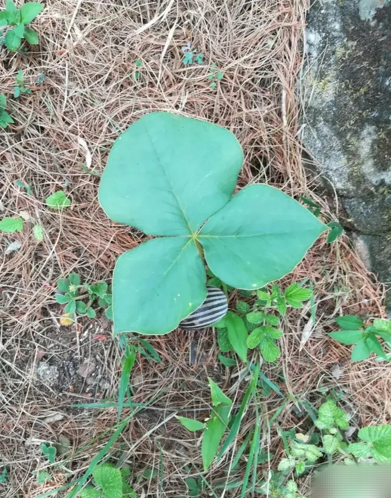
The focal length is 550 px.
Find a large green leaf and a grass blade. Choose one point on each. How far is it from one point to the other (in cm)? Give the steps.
Large green leaf: at (169, 174), depth ≈ 58.3 cm
Grass blade: at (125, 377), depth ≈ 63.4 cm
Difference across the image ≈ 23.4 cm
Depth difference = 63.4 − 58.3 = 5.1 cm
Distance = √(difference across the image² + depth difference²) = √(23.4² + 5.1²) = 23.9 cm
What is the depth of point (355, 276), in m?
0.70
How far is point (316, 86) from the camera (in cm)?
67.7
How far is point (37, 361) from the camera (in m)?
0.69
